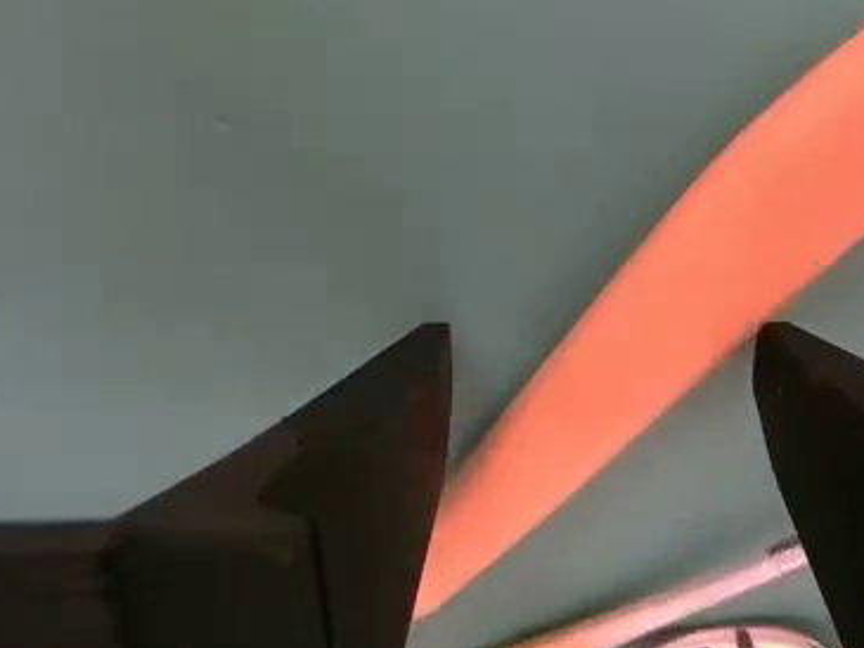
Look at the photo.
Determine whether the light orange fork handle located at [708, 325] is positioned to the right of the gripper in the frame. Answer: Yes
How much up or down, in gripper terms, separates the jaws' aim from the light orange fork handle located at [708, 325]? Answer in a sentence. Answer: For the arm to point straight at the light orange fork handle located at [708, 325], its up/down shift in the gripper's own frame is 0.2 inches up.
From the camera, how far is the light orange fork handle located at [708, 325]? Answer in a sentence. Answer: The light orange fork handle located at [708, 325] lies at roughly 4.3 inches from the camera.
